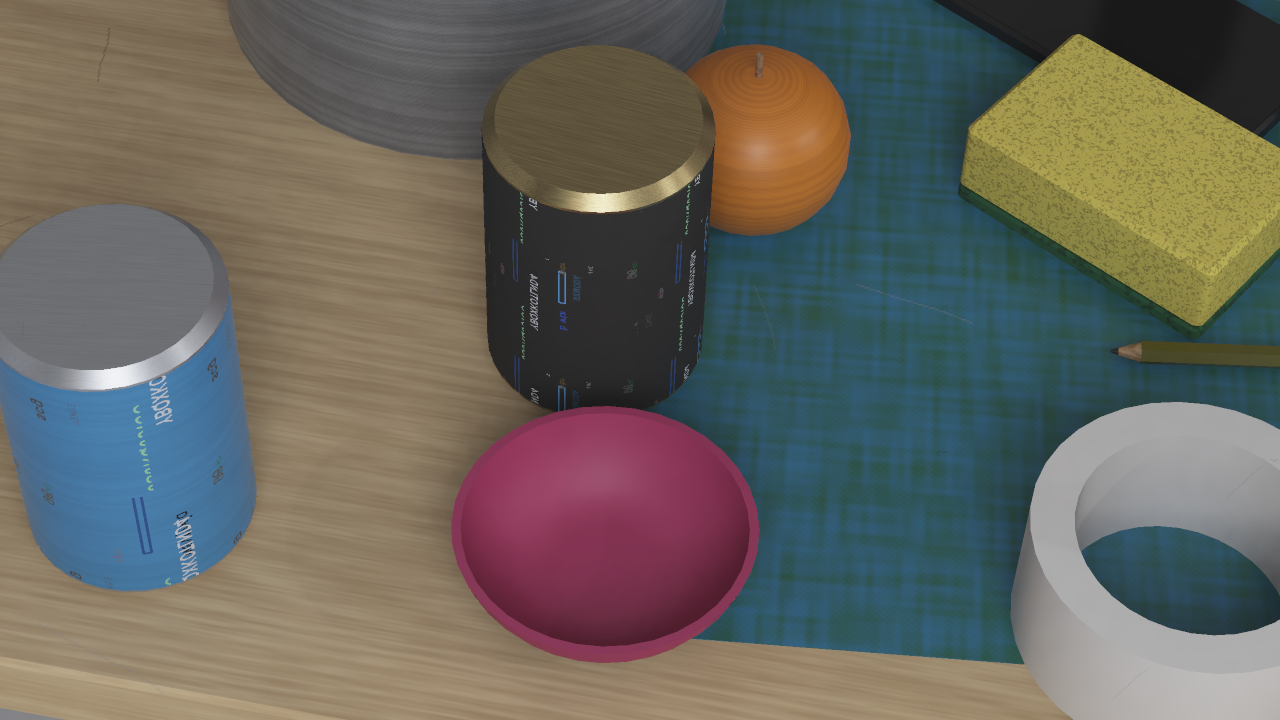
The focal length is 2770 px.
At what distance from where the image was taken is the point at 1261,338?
3.171 ft

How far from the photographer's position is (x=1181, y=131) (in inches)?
38.57

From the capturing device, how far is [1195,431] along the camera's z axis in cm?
87.7

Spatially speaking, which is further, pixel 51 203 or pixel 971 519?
pixel 51 203

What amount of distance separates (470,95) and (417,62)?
0.078 feet

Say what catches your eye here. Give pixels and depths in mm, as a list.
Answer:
- can [124,396]: 808 mm

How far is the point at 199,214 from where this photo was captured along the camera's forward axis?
0.993 meters

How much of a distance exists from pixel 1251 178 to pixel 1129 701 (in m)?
0.219

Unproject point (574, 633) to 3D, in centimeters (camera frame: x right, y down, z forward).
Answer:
(-2.1, 8.6, 87.5)

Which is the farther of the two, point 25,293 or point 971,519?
point 971,519

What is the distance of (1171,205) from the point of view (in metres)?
0.956

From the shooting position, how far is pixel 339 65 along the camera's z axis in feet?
3.249

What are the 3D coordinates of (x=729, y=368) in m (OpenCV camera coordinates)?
(0.031, 0.003, 0.952)

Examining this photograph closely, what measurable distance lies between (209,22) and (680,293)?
259mm

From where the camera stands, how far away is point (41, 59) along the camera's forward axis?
3.417 ft

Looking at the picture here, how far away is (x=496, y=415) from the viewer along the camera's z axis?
937 mm

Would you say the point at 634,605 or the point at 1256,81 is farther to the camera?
the point at 1256,81

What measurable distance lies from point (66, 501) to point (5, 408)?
35 mm
